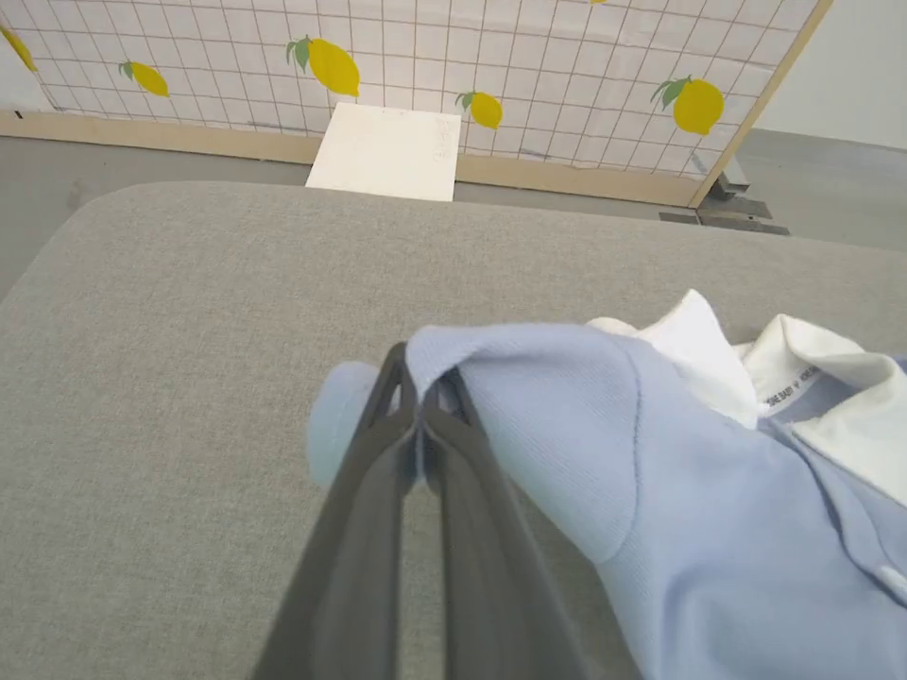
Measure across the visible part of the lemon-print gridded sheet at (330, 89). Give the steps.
True size: about 123.8 cm
Endpoints: (44, 89), (763, 89)
Size in pixels = 763 - 44 = 719 px
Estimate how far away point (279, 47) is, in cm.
72.9
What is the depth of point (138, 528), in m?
0.221
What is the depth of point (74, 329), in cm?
29.1
